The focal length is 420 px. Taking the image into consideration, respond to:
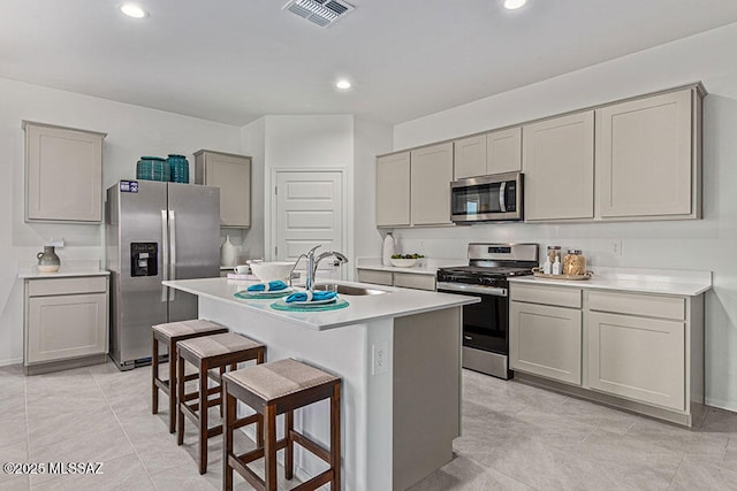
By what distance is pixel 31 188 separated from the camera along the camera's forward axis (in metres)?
3.77

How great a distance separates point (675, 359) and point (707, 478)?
30.0 inches

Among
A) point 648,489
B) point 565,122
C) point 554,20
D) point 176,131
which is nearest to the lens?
point 648,489

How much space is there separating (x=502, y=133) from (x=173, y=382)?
3.41 metres

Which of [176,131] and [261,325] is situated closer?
[261,325]

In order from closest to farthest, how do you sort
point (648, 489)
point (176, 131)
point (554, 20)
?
point (648, 489) < point (554, 20) < point (176, 131)

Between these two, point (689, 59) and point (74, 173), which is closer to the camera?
point (689, 59)

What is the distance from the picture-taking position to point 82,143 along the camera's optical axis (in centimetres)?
400

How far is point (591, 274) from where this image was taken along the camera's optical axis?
3529 millimetres

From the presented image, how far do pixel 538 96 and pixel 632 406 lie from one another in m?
2.79

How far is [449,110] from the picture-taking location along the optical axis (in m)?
4.80

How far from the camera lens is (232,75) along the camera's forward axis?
3.80 metres

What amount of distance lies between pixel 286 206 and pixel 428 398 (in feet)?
11.4

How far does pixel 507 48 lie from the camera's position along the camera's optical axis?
10.7 ft

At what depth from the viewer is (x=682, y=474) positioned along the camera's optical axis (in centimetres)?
215

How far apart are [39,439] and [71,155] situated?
2639 mm

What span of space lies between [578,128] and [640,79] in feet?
1.98

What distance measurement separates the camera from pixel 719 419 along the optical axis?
2814 mm

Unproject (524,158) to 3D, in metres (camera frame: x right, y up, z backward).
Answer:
(1.42, 0.79, -3.78)

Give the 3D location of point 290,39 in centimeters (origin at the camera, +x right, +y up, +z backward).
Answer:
(-59, 156, -314)

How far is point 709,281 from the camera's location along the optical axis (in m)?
3.00

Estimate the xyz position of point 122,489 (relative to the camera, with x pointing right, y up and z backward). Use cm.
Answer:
(-118, -118, -201)

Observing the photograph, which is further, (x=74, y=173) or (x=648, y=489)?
(x=74, y=173)
